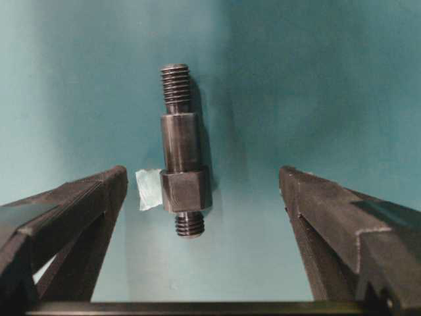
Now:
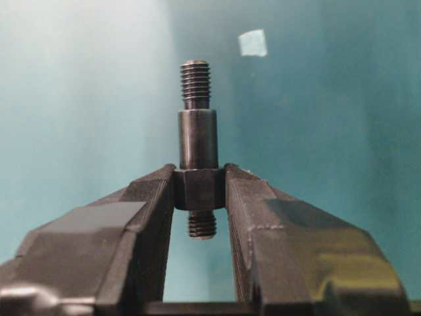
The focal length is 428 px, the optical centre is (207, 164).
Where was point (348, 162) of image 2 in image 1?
[241, 128]
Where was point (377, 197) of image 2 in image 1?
[270, 167]
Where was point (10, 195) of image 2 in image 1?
out of view
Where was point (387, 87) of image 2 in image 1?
[292, 38]
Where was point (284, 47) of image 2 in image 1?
out of view
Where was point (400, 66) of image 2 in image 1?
[311, 10]
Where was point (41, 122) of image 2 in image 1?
out of view
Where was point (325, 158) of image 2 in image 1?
[215, 123]
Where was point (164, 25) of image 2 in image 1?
out of view
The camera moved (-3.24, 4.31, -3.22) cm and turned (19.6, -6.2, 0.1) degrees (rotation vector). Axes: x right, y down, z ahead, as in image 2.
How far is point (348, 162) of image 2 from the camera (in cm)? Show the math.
In image 1: (241, 128)
Lens distortion: small
Without the rotation = (241, 128) rotated by (-19.6, 6.2, -0.1) degrees = (291, 278)
Parallax in y = 278 - 162 = 116 px
Pixels from centre = 278 - 164 = 114 px
Depth = (focal length · move down - pixels from centre · move ahead) / parallax = (428 · 4.31 - 114 · (-3.22)) / 116 = (1844.68 - (-367.08)) / 116 = 2211.76 / 116 = 19.1 cm
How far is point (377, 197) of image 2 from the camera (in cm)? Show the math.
In image 1: (270, 167)
Lens distortion: small
Without the rotation = (270, 167) rotated by (-19.6, 6.2, -0.1) degrees = (325, 322)
Parallax in y = 322 - 197 = 125 px
Pixels from centre = 322 - 164 = 158 px
Depth = (focal length · move down - pixels from centre · move ahead) / parallax = (428 · 4.31 - 158 · (-3.22)) / 125 = (1844.68 - (-508.76)) / 125 = 2353.44 / 125 = 18.8 cm
